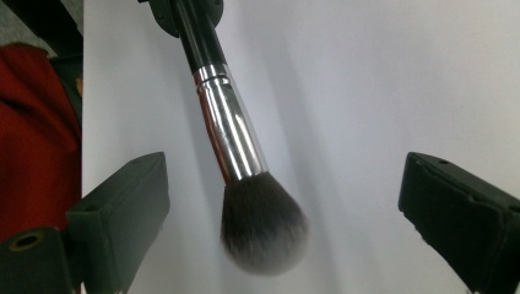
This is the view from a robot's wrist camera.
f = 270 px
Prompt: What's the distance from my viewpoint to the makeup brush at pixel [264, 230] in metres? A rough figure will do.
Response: The makeup brush at pixel [264, 230] is at a depth of 0.09 meters.

